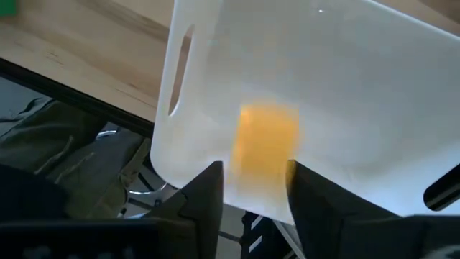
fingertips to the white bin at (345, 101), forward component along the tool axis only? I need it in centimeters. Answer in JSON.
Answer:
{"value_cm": 9.1}
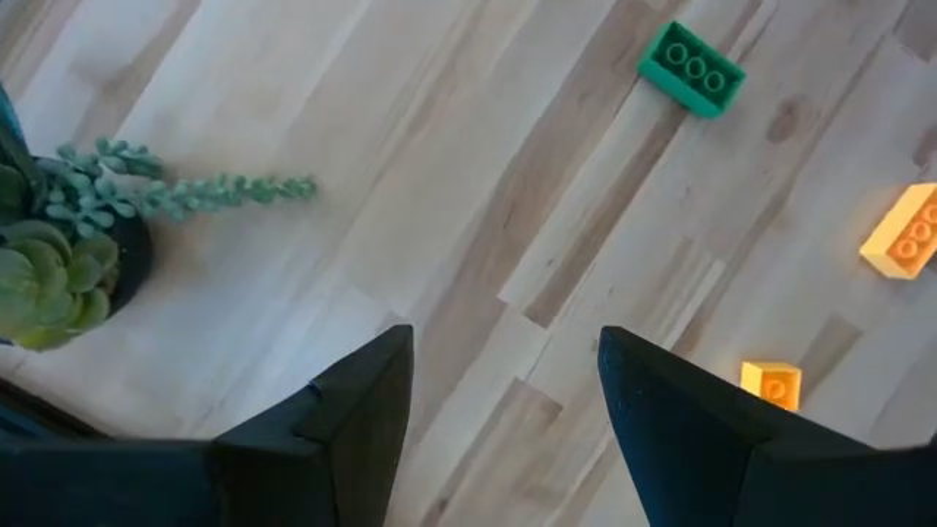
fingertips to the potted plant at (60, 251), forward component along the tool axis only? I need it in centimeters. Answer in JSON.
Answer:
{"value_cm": 13.0}
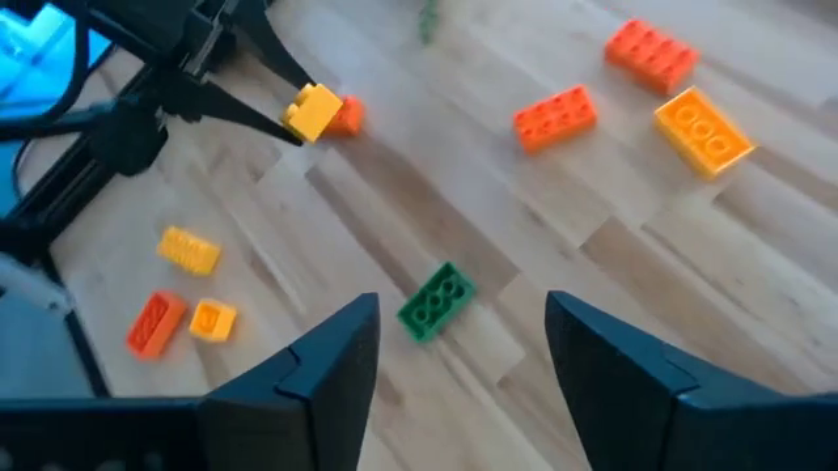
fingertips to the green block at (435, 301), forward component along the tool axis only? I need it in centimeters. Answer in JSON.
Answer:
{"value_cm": 21.4}
